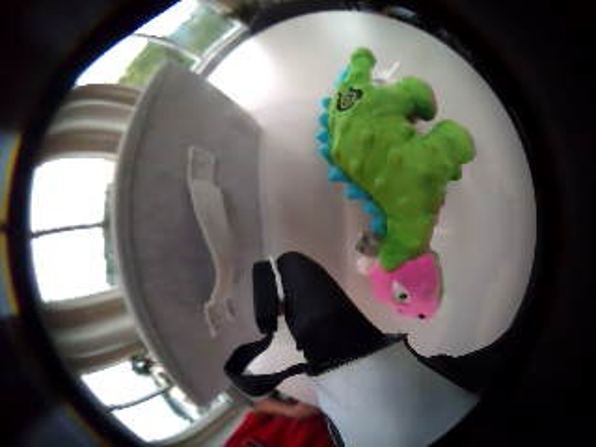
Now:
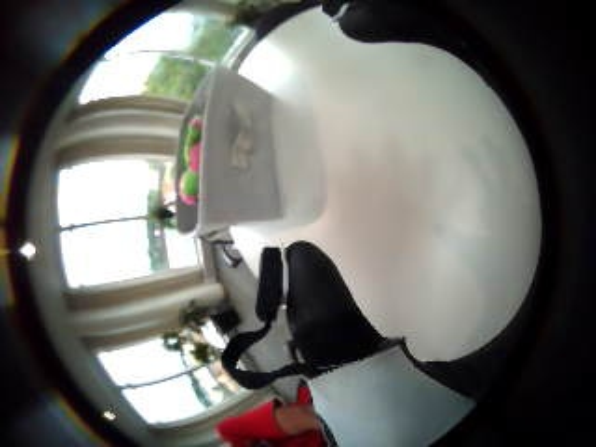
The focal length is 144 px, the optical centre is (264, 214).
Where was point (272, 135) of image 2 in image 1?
[272, 227]
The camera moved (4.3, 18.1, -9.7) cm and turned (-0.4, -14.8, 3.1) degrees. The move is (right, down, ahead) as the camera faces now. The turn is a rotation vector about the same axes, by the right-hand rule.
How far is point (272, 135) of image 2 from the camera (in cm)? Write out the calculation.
Match in image 1: (272, 227)
Lens distortion: too large to triangulate
Depth by eye ≈ 27.9 cm
